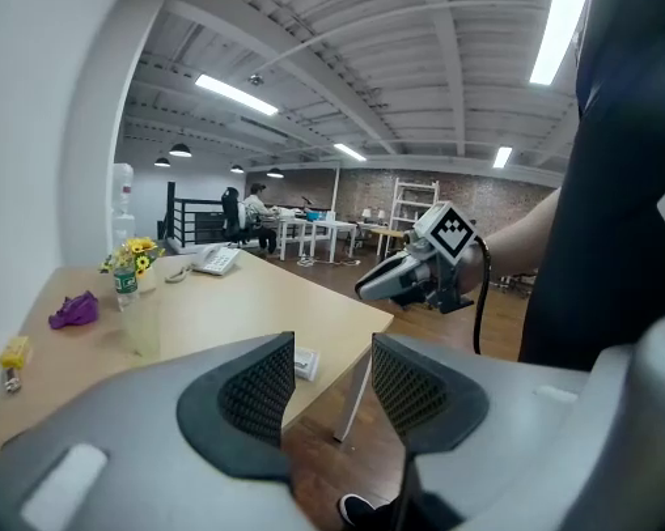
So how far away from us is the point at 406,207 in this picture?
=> approximately 4.71 m
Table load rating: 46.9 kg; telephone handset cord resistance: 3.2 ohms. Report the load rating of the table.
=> The table's load rating is 46.9 kg.
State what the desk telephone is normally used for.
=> Making and receiving calls
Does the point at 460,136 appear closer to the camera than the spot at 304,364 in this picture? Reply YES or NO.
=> NO
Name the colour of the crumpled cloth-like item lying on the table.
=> Purple
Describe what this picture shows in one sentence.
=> A gripper's two jaws point toward a light wooden table holding a telephone, a bottle and flowers, in a large office with a brick wall, while a person stands on the right with another gripping device.
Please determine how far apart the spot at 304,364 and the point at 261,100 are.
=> approximately 2.95 m
